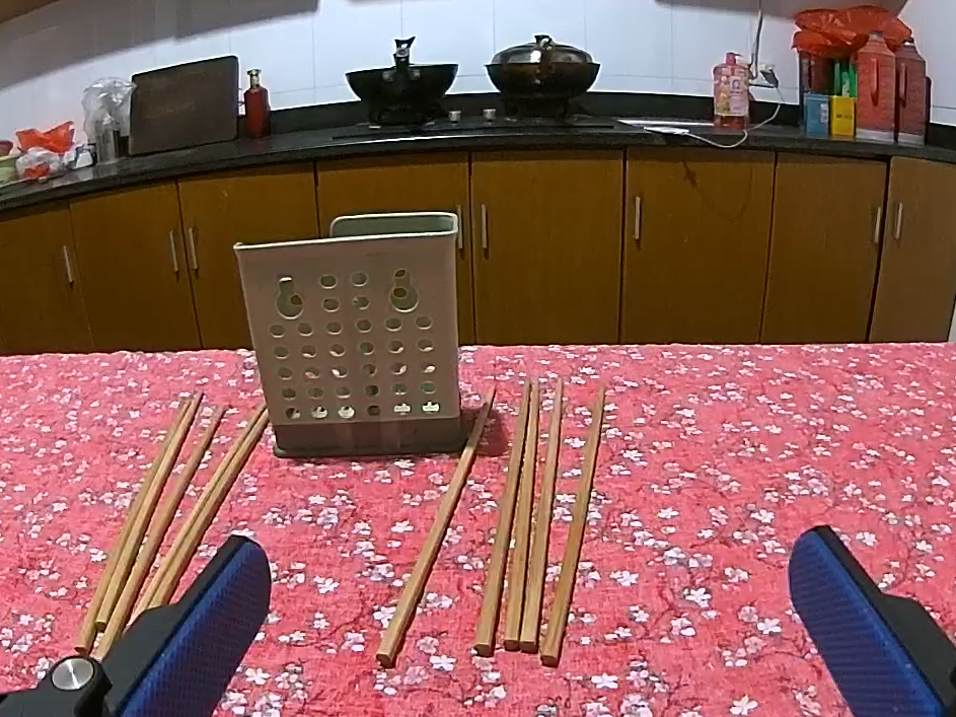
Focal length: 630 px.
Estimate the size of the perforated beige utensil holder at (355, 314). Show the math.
Real span: about 15.5 cm
Edge pixels: (346, 216), (353, 455)
Apparent span = sqrt((353 - 346)^2 + (455 - 216)^2) = 239 px
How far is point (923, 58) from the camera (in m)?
1.608
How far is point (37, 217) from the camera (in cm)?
132.2
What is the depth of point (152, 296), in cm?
145.9
